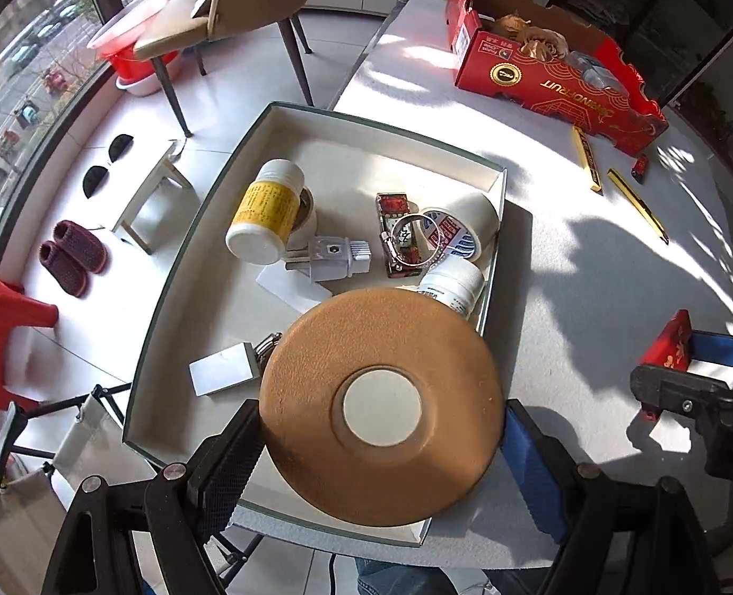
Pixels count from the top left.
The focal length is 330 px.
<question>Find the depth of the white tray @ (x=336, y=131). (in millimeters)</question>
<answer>251 mm</answer>
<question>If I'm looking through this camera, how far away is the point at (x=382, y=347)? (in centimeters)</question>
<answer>10.1 cm</answer>
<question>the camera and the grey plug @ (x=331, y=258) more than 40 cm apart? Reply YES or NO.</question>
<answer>NO</answer>
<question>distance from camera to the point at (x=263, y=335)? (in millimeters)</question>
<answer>213 mm</answer>
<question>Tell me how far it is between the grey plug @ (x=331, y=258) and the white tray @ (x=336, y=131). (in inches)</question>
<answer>5.0 in</answer>
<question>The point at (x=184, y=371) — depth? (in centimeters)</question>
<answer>20.2 cm</answer>
